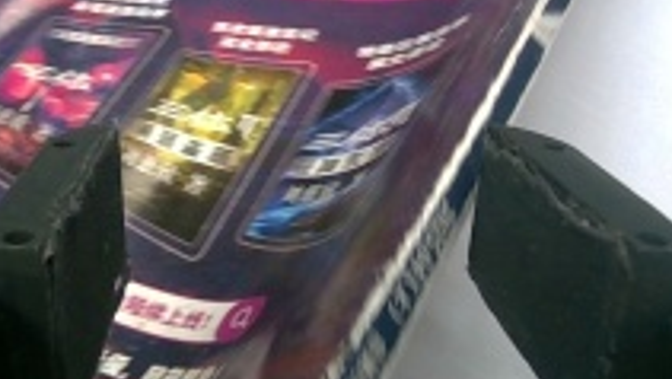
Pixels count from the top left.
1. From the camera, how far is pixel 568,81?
20.1 centimetres.
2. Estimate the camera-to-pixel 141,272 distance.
15.4 centimetres.
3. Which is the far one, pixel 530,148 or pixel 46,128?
Pixel 46,128.
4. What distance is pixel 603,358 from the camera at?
7.8 centimetres.
